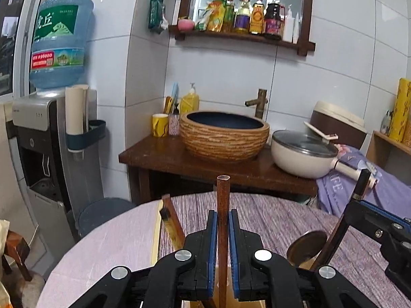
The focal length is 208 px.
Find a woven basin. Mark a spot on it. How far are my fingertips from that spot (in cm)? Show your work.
Where the fingertips would meet: at (223, 216), depth ≈ 13.1 cm
Woven basin: at (224, 138), depth ≈ 72.2 cm
Ahead = object depth − fingertip depth = 72.2 − 13.1 = 59.1 cm
Right of the fingertips ≈ 0.2 cm
Down from the fingertips ≈ -11.9 cm
Straight-line distance = √(ahead² + right² + down²) = √(59.1² + 0.2² + (-11.9)²) = 60.3 cm
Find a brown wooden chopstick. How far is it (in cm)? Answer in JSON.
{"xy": [223, 195], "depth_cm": 11.5}
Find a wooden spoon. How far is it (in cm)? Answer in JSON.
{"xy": [305, 244], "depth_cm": 18.2}
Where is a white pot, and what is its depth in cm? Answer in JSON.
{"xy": [305, 154], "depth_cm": 68.8}
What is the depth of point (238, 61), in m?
1.005
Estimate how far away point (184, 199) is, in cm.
53.9
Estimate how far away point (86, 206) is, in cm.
79.7
